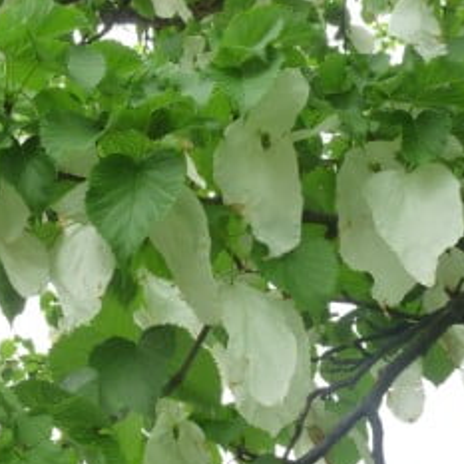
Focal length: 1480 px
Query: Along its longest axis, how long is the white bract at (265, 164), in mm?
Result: 151 mm
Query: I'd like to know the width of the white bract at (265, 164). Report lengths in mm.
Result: 70 mm
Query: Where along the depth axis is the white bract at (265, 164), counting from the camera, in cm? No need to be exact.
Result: 123 cm
